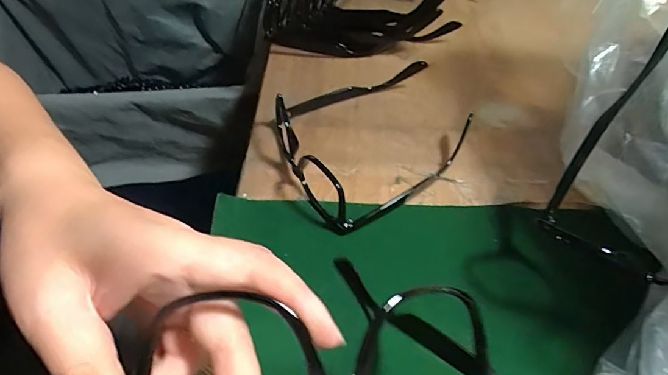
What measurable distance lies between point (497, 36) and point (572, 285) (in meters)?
0.315

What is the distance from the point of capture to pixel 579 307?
278mm

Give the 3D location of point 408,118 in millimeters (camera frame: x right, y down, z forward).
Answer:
(71, -66, 406)

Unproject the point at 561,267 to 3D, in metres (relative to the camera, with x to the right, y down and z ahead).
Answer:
(0.156, 0.055, 0.293)

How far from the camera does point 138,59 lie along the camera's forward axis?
983 millimetres

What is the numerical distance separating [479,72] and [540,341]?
0.891 feet

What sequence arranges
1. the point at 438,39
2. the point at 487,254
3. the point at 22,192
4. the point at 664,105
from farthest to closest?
the point at 438,39 → the point at 487,254 → the point at 664,105 → the point at 22,192

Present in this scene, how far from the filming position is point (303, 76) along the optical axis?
477 mm

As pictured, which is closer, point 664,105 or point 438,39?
point 664,105

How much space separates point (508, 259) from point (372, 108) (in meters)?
0.187

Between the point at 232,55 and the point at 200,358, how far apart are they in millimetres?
863

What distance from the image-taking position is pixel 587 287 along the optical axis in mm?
281

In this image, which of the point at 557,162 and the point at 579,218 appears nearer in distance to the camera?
the point at 579,218

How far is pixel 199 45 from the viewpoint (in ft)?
3.083

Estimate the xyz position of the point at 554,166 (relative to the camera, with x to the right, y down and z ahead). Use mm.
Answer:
(187, -18, 361)

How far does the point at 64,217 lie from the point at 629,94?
1.051 ft

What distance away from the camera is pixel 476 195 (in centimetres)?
35.0

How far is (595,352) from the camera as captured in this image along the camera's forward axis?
0.262 metres

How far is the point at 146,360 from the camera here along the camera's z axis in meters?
0.146

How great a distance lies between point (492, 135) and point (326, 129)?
0.155 m

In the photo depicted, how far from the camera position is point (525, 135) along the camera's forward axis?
1.285 ft

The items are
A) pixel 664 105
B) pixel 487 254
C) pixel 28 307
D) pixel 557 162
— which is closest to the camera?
pixel 28 307

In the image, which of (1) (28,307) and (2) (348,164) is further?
(2) (348,164)
